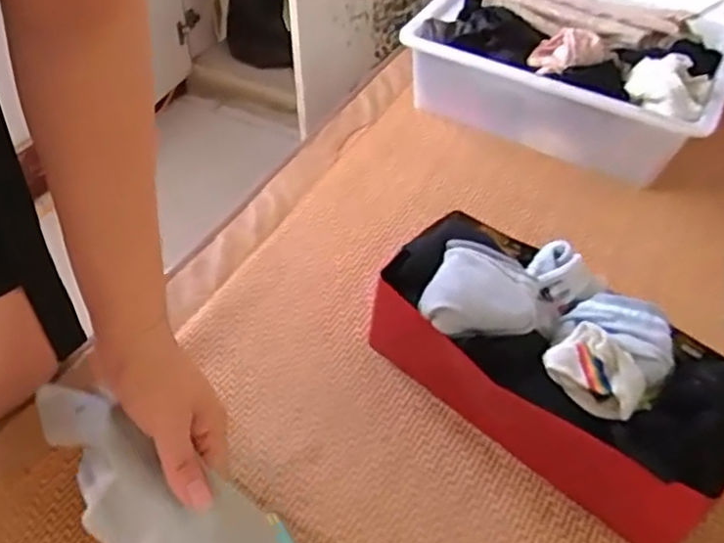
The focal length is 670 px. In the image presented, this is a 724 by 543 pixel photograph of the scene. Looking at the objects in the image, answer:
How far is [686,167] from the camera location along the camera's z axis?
81.7cm

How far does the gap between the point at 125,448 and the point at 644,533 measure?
0.372 m

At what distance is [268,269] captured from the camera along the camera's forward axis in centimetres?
69.7

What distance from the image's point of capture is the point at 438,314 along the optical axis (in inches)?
21.37

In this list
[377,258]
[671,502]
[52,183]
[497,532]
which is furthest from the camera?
[377,258]

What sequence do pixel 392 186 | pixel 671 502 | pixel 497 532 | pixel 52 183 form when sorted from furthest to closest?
1. pixel 392 186
2. pixel 497 532
3. pixel 671 502
4. pixel 52 183

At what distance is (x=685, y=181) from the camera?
80.9 cm

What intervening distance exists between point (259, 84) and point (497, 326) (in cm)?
125.7

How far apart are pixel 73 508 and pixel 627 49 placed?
75.9 cm

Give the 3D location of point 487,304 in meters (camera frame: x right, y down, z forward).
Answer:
(0.092, 0.023, 0.530)

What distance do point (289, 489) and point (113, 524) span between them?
0.165 metres

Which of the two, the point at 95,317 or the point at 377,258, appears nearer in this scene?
the point at 95,317

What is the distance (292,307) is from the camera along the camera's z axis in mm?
668

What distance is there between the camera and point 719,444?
0.491m

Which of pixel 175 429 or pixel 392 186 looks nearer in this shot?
pixel 175 429

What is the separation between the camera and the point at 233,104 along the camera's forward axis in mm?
1667

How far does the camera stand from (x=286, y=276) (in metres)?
0.692

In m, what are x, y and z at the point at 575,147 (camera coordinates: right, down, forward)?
(0.243, -0.147, 0.811)

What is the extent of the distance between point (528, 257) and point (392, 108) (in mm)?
371

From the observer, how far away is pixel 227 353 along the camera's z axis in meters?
0.614

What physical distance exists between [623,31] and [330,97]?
1.654ft

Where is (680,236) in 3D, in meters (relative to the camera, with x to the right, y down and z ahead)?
(0.331, -0.041, 0.764)

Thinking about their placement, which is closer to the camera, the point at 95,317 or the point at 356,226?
the point at 95,317
